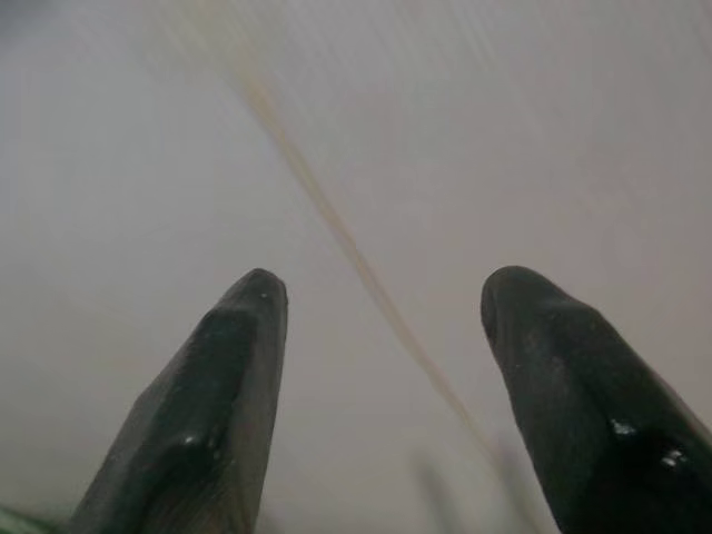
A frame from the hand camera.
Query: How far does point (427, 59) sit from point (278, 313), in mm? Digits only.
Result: 103
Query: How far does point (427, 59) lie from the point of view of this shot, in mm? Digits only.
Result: 146
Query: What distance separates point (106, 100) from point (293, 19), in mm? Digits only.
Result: 85
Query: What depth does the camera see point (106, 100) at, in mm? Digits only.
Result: 178
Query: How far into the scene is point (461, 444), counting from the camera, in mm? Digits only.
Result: 311
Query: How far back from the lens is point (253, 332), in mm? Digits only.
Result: 70
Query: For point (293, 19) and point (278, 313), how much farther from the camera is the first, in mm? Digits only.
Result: 59
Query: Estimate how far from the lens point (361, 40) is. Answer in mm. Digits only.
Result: 146
